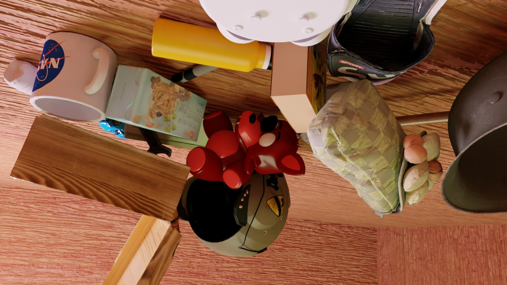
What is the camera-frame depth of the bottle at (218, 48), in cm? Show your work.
Opposite edges: (152, 36), (271, 58)
True span parallel to the image plane ≈ 14.2 cm
Span in pixels = √((271 - 152)² + (58 - 36)²) = 121 px
Focal length ≈ 360 px
Depth = focal length × true span / span in pixels = 360 × 14.2 / 121 = 42.2 cm
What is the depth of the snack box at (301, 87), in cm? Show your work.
Opposite edges: (300, 46), (296, 133)
True span parallel to the image plane ≈ 10.8 cm
Span in pixels = √((300 - 296)² + (133 - 46)²) = 87 px
Depth = focal length × true span / span in pixels = 360 × 10.8 / 87 = 44.7 cm
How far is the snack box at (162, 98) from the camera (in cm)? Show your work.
Opposite edges: (112, 88), (204, 114)
True span parallel to the image plane ≈ 14.4 cm
Span in pixels = √((204 - 112)² + (114 - 88)²) = 96 px
Depth = focal length × true span / span in pixels = 360 × 14.4 / 96 = 54.0 cm
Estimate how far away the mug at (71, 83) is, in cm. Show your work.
Opposite edges: (84, 35), (64, 118)
True span parallel to the image plane ≈ 11.3 cm
Span in pixels = √((84 - 64)² + (118 - 35)²) = 85 px
Depth = focal length × true span / span in pixels = 360 × 11.3 / 85 = 47.9 cm
